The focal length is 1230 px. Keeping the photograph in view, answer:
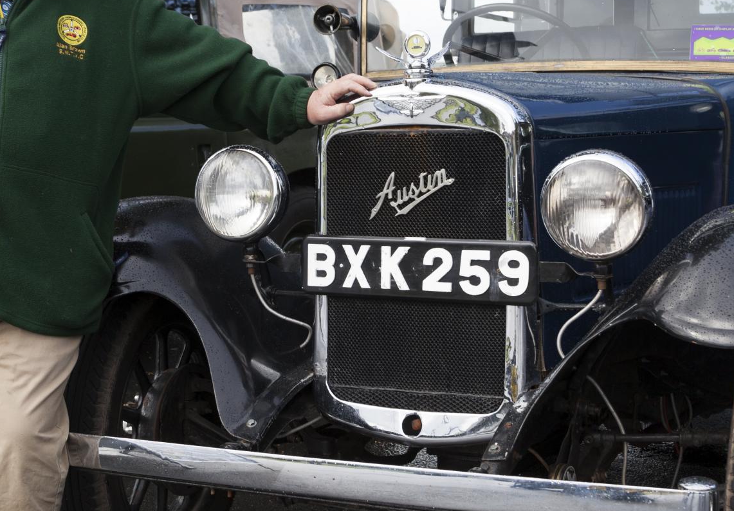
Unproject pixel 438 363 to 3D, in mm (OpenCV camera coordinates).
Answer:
(169, 260, 2994)

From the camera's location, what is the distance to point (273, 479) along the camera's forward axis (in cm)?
265

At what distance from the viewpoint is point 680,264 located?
270 cm

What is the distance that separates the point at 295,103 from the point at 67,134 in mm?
563

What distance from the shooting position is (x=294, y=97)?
9.73 ft

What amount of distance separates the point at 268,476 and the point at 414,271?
0.63 metres

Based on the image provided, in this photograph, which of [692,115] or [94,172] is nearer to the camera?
[94,172]

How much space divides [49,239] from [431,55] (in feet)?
6.04

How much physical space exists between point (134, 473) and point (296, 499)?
1.22 feet

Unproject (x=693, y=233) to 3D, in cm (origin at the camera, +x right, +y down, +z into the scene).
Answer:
(73, -5, 284)

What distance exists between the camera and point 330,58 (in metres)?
6.86

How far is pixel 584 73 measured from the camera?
3903 millimetres

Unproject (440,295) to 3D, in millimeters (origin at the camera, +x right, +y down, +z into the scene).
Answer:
(174, 95, 2954)

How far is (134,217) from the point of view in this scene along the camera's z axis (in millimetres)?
3255

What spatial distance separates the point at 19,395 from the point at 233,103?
0.87 meters

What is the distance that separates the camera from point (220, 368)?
3.10 m

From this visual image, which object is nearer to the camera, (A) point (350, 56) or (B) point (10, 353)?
(B) point (10, 353)

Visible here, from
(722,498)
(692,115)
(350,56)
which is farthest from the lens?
(350,56)

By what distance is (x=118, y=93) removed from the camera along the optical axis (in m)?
2.84

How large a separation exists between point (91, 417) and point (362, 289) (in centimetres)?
75

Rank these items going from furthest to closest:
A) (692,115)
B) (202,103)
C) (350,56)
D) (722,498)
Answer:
1. (350,56)
2. (692,115)
3. (202,103)
4. (722,498)

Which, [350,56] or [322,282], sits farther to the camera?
[350,56]

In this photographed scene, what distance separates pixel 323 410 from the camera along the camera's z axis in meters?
3.13
